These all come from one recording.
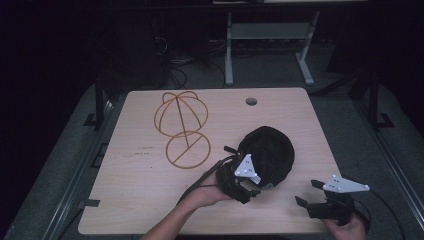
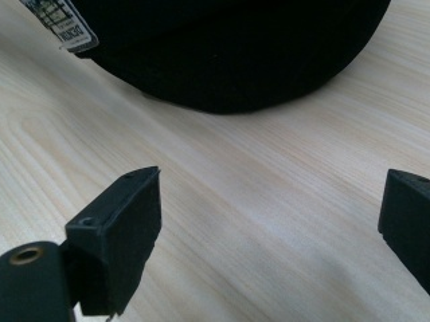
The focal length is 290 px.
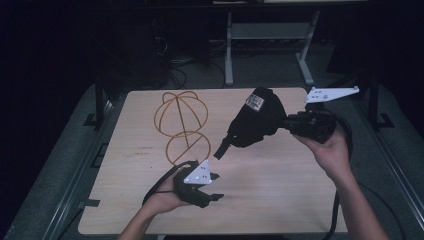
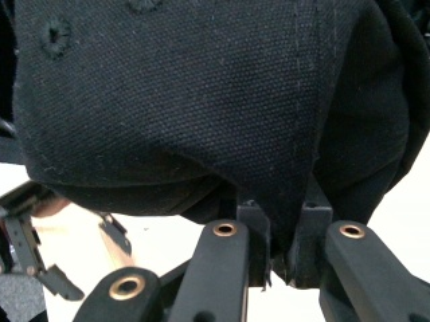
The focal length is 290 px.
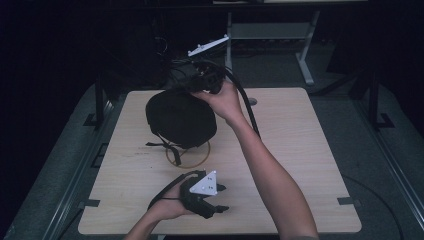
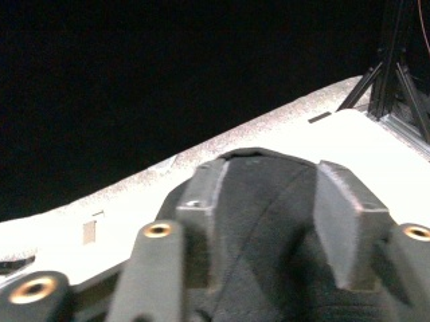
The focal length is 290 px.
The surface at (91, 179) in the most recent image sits 1174 mm from the camera.
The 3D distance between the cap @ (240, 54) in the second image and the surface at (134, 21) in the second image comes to 46 mm.
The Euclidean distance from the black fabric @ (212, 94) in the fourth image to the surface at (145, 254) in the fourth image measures 368 mm.
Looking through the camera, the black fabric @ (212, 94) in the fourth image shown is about 60 mm away.
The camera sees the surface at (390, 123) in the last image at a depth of 1314 mm.
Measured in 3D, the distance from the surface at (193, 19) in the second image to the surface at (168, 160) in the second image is 72 mm.
